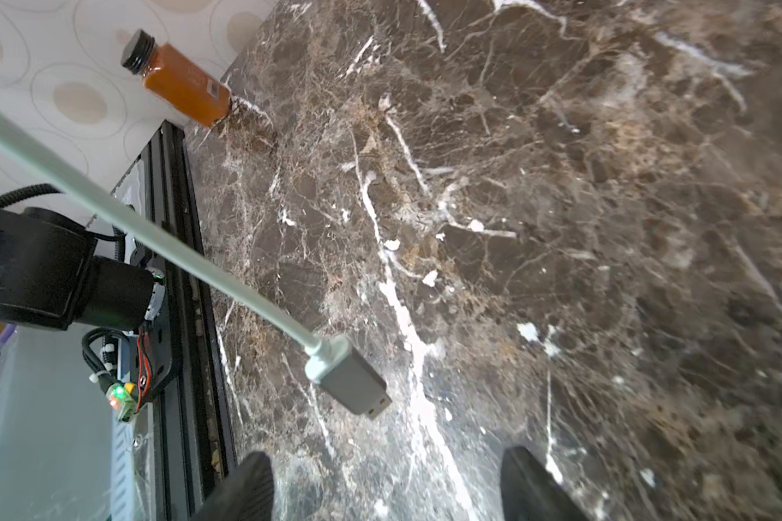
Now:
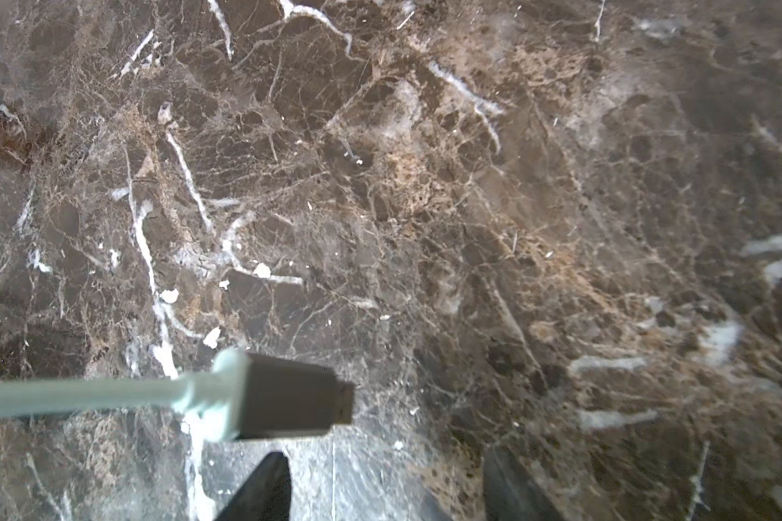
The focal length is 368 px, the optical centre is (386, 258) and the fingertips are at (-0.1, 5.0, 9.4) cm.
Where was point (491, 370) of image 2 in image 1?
[730, 321]
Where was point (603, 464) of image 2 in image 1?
out of view
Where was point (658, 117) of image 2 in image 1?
out of view
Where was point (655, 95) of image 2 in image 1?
out of view
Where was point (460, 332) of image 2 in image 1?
[692, 284]
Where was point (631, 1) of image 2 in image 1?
out of view
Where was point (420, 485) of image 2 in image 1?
[642, 417]
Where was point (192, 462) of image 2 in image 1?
[414, 373]
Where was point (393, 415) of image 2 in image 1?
[613, 353]
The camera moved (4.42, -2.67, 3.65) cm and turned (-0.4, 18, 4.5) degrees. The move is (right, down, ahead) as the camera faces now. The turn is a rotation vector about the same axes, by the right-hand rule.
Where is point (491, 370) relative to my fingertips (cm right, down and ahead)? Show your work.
In image 1: (730, 321)
Lens distortion: small
With the camera's turn undone = (730, 321) rotated by (0.4, -18, -4.5) degrees = (561, 288)
Shift in y = 288 - 370 = -82 px
Pixels from centre = 288 - 258 = 30 px
Depth = (focal length × move down - pixels from centre × move ahead) / shift = (368 × (-2.67) - 30 × 3.65) / (-82) = (-982.56 - 109.5) / (-82) = -1092.06 / (-82) = 13.3 cm
Right of the camera ≈ 3.8 cm
Down from the camera ≈ 3.8 cm
From the fingertips = (right, down, depth) - fingertips = (3.8, 3.8, 13.3) - (-0.1, 5.0, 9.4) = (3.9, -1.2, 3.9) cm
If I closed now, would that point be between the fingertips? no
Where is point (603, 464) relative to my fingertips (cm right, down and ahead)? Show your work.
In image 1: out of view, so can't triangulate
Depth by eye ≈ 12.1 cm
Right of the camera ≈ 7.1 cm
Down from the camera ≈ 6.4 cm
From the fingertips = (right, down, depth) - fingertips = (7.1, 6.4, 12.1) - (-0.1, 5.0, 9.4) = (7.2, 1.4, 2.7) cm
If I closed now, would that point be between the fingertips? no
